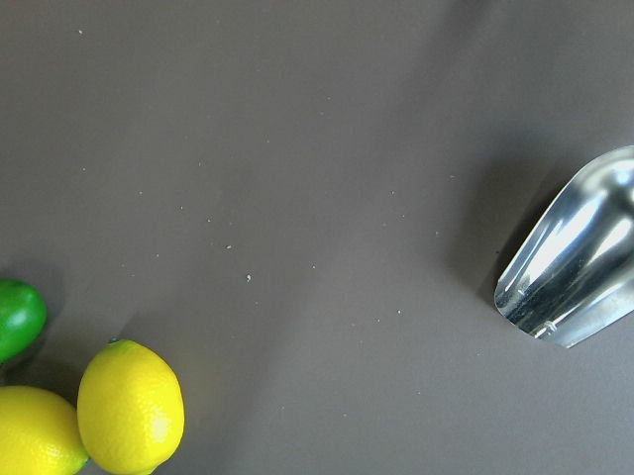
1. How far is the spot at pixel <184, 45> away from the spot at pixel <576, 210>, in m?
Approximately 0.299 meters
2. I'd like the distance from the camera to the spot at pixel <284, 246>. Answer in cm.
Approximately 33.9 centimeters
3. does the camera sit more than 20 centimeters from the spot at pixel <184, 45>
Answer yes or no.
Yes
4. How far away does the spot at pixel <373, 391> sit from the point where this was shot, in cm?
Approximately 34.0 centimeters
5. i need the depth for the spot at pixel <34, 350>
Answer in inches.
Approximately 13.7 inches
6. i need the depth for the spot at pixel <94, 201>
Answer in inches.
Approximately 13.5 inches
